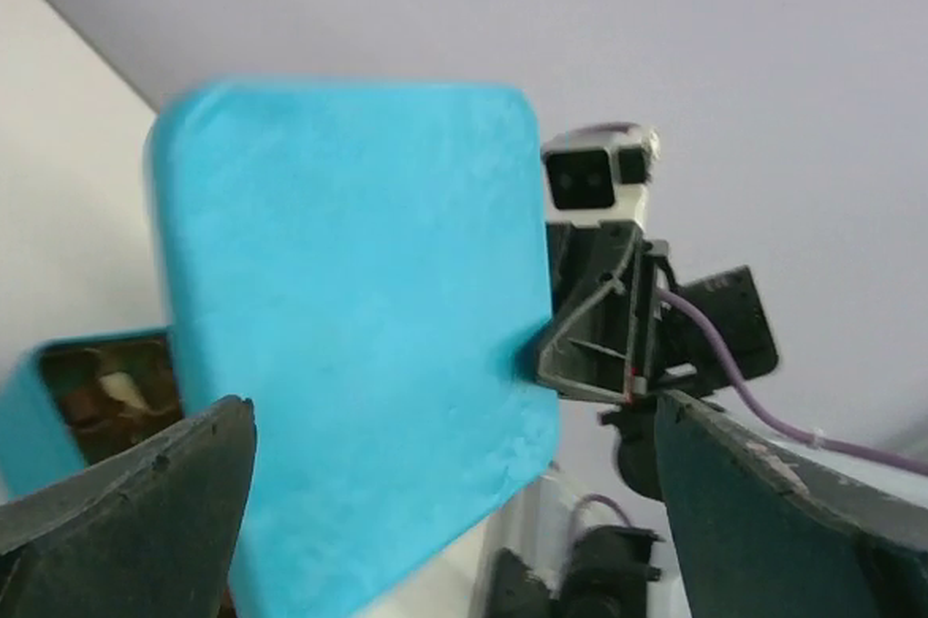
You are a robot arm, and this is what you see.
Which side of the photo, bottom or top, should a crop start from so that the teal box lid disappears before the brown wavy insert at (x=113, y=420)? top
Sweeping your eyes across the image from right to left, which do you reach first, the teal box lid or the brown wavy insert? the teal box lid
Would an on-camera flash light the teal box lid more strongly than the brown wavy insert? yes
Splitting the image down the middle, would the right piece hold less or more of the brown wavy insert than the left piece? less
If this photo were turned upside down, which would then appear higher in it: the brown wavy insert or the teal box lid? the brown wavy insert
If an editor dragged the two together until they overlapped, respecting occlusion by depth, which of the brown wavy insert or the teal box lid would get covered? the brown wavy insert
